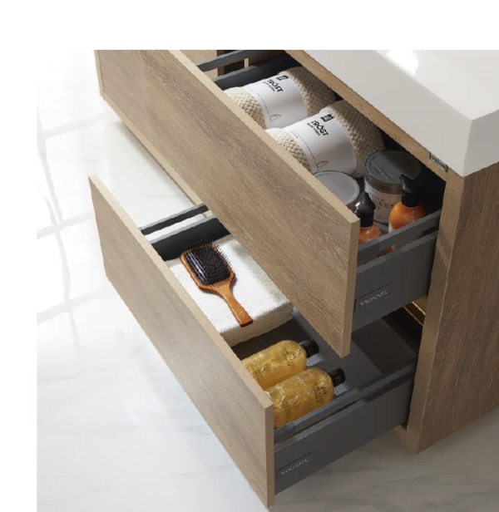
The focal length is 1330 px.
The bottle cap near (365, 210) has a depth from the camera of 2.65 metres.
The object referred to as the bottle cap near (365, 210) is roughly 0.07 metres long.
Measured end to end, the dark round jar near (388, 179) is approximately 0.15 metres.
The width of the dark round jar near (388, 179) is 0.11 metres.
In the real world, the longest dimension of the hair brush near (214, 277) is about 0.23 metres.
A string stretched from the white folded towel near (244, 292) to the dark round jar near (388, 179) would measure 0.56 metres.
The breadth of the bottle cap near (365, 210) is about 0.04 metres.
The breadth of the hair brush near (214, 277) is about 0.09 metres.
